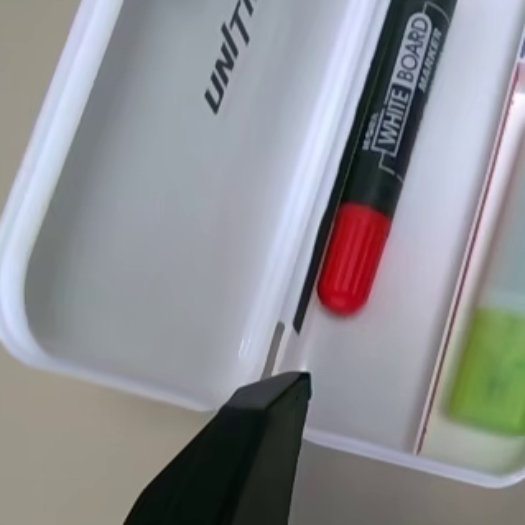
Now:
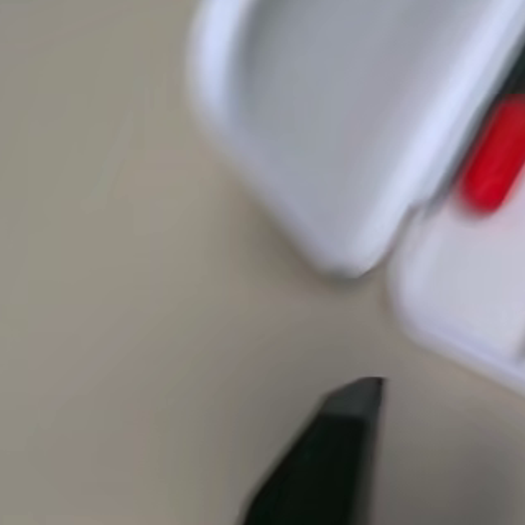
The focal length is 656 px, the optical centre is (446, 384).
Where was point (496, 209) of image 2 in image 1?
[363, 303]
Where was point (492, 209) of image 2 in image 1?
[360, 304]
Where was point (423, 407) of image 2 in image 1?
[329, 506]
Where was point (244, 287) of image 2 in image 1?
[142, 429]
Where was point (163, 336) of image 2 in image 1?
[77, 492]
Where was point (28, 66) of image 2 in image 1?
out of view
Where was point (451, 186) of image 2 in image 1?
[312, 295]
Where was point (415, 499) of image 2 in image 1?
out of view
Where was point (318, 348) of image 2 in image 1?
hidden
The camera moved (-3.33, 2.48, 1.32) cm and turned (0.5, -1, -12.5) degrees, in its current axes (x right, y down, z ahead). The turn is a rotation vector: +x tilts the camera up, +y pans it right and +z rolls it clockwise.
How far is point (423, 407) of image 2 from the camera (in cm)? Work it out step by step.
Same point in image 1: (329, 506)
Lens distortion: small
With the camera's turn undone = (329, 506) rotated by (-0.5, 1, 12.5) degrees = (316, 485)
Disparity in x = 316 - 423 = -107 px
Pixels from centre = 316 - 446 = -130 px
Depth = (focal length * move right - pixels from centre * move ahead) / disparity = (656 * (-3.33) - (-130) * 1.32) / (-107) = (-2184.48 - (-171.6)) / (-107) = -2012.88 / (-107) = 18.8 cm
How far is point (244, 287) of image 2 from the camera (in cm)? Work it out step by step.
Same point in image 1: (142, 429)
Lens distortion: small
With the camera's turn undone = (142, 429) rotated by (-0.5, 1, 12.5) degrees = (153, 369)
Disparity in x = 153 - 244 = -91 px
Pixels from centre = 153 - 446 = -293 px
Depth = (focal length * move right - pixels from centre * move ahead) / disparity = (656 * (-3.33) - (-293) * 1.32) / (-91) = (-2184.48 - (-386.76)) / (-91) = -1797.72 / (-91) = 19.8 cm
